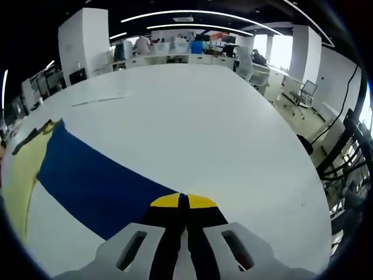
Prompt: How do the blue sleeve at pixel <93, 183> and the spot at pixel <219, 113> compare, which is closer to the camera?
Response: the blue sleeve at pixel <93, 183>

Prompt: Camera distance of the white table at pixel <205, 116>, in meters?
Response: 0.229 m

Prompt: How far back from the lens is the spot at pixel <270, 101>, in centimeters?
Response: 210.7 cm

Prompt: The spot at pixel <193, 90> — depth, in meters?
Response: 0.332 m

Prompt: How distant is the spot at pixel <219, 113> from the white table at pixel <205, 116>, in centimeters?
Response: 3.9 cm

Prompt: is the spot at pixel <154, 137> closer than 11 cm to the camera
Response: no

